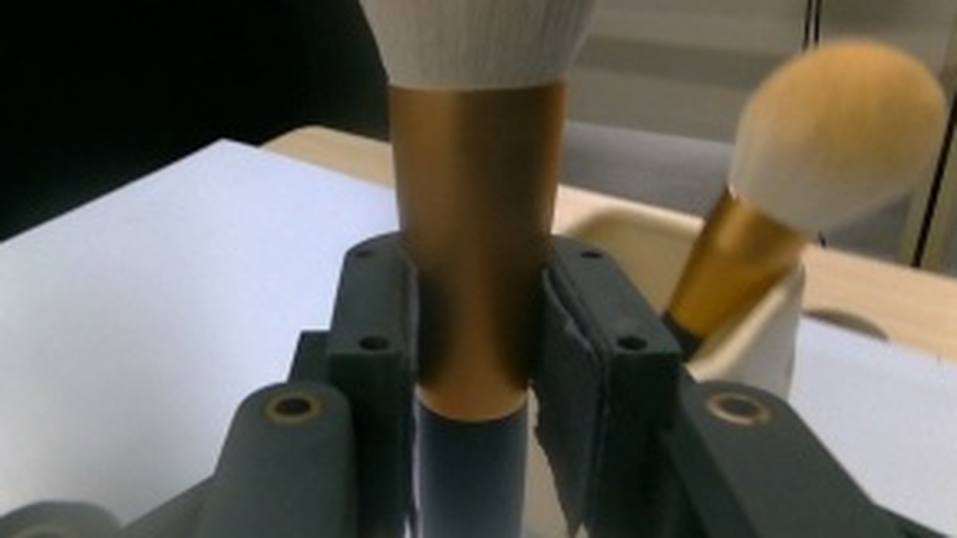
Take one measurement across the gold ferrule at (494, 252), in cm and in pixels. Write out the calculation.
Actual size ~ 1.6 cm
Edge pixels: (407, 252), (546, 252)
Size in the image = 546 - 407 = 139 px
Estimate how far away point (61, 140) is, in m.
1.332
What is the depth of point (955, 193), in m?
1.278
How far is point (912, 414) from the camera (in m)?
0.302
